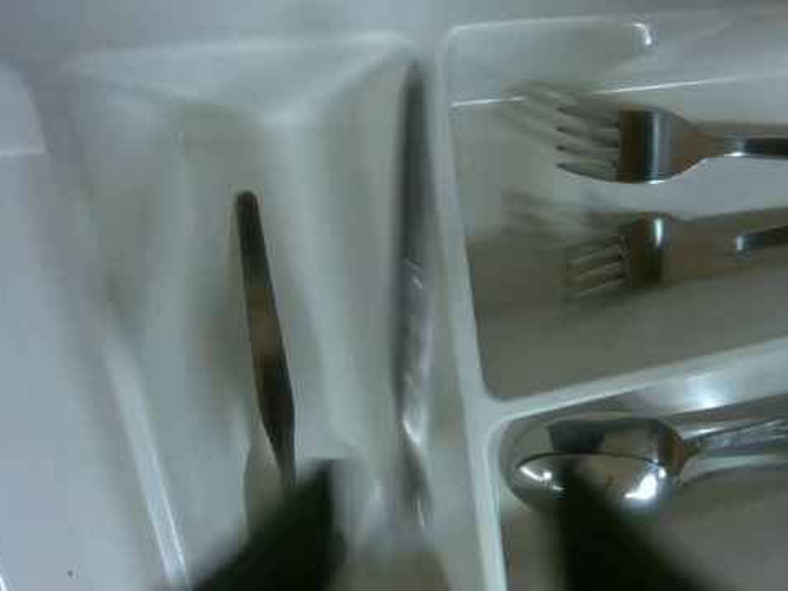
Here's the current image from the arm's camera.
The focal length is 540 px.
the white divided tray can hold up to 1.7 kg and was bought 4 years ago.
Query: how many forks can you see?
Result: two forks
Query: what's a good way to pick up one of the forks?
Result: grip it across the handle and lift it straight up so the tines don't catch on the tray.
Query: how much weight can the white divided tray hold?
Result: it can hold up to 1.7 kg.
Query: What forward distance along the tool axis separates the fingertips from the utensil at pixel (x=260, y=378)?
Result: 7.5cm.
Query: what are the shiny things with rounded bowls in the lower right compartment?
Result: metal spoons
